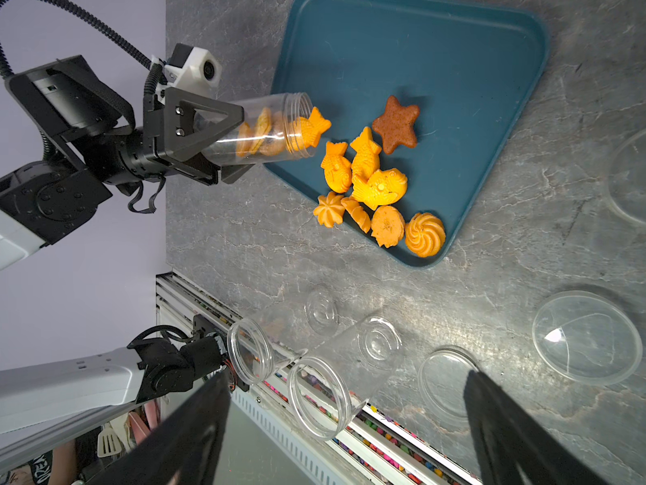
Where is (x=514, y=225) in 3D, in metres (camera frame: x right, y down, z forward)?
(0.167, -0.014, 0.221)

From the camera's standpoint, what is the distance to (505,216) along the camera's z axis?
0.738 ft

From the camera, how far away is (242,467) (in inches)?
22.07

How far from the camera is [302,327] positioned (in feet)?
1.350

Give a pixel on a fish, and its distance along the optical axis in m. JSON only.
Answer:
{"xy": [313, 127], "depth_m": 0.262}

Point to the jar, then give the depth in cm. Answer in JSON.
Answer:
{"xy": [287, 110], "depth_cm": 25.7}

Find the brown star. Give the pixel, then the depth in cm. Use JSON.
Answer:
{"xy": [397, 125], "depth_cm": 26.2}

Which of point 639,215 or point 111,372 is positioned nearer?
point 639,215

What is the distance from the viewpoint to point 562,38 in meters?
0.188

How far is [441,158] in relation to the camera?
25.3cm

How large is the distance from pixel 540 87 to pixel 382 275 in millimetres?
215

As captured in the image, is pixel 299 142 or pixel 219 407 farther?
pixel 299 142

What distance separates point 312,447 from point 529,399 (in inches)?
12.38

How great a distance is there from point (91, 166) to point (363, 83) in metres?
0.301

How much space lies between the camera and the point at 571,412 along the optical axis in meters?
0.210

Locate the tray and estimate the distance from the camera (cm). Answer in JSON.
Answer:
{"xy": [438, 62], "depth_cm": 24.6}

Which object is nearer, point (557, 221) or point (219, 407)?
point (219, 407)

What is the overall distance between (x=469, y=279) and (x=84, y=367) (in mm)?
496

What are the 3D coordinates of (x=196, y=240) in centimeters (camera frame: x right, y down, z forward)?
(-26.4, -0.6, 60.1)

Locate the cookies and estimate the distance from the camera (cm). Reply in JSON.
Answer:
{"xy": [369, 185], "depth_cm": 28.0}

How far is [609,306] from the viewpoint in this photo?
0.592ft

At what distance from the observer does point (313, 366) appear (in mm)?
235
